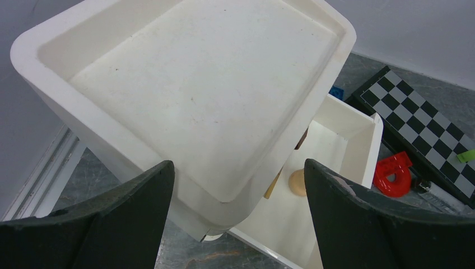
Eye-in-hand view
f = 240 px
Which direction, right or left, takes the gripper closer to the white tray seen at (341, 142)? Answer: Right
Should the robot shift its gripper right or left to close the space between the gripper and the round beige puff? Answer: Right
